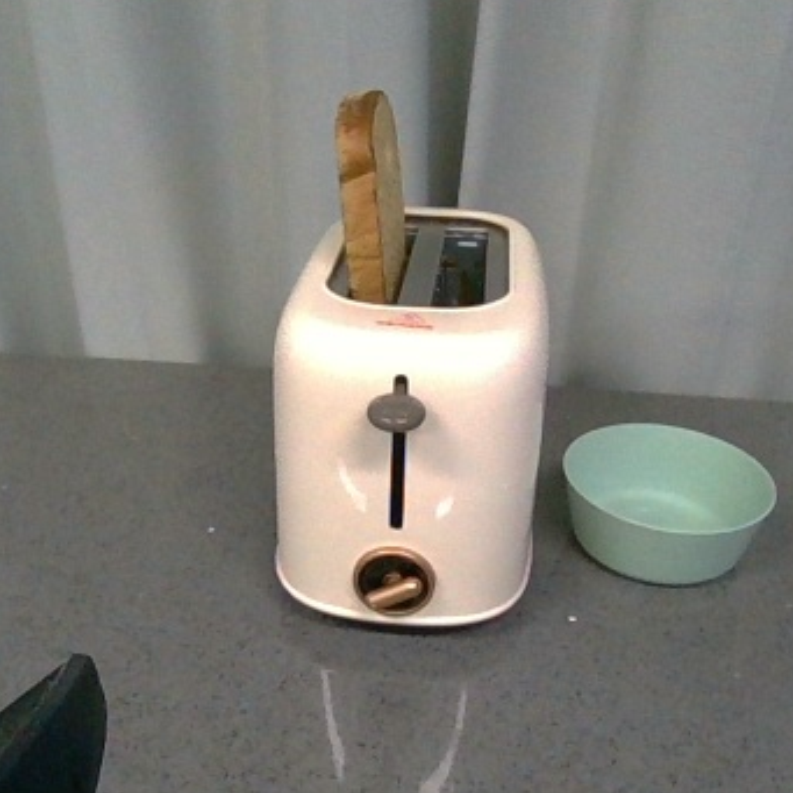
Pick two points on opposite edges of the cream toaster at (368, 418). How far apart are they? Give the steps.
Actual size ~ 12.0 cm
Edges: (275, 418), (540, 418)
Size in pixels = 540 - 275 = 265 px
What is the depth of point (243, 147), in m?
0.682
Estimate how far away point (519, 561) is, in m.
0.466
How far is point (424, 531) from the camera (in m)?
0.426
